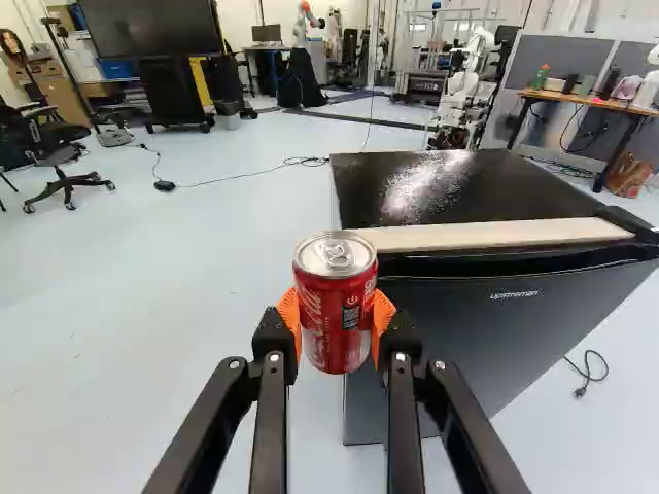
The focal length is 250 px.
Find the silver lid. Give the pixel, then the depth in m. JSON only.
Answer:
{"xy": [337, 253], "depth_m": 0.174}

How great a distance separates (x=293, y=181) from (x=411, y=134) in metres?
2.27

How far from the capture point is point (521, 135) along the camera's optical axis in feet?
9.60

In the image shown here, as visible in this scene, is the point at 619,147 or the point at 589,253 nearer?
the point at 589,253

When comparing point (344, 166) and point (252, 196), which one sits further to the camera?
point (252, 196)

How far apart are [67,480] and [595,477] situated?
165.9 cm

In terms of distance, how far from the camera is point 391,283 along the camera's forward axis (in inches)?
12.23

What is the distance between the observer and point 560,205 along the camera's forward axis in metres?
0.42

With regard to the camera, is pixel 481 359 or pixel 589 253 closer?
pixel 589 253

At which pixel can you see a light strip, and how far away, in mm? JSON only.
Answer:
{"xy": [495, 236], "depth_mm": 357}

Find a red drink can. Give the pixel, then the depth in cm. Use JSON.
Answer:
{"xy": [337, 309], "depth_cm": 16.8}

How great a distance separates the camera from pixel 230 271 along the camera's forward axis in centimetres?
141.0

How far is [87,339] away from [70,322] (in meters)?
0.17

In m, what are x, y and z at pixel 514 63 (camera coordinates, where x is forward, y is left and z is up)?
(2.596, -1.888, 2.114)

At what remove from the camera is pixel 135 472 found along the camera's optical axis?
717 mm

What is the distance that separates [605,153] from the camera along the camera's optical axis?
2505mm

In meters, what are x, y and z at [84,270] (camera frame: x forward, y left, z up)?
(1.406, 1.478, -0.065)

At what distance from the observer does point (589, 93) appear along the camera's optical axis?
7.507 feet

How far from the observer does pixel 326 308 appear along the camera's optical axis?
6.61 inches

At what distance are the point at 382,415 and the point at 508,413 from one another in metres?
0.60
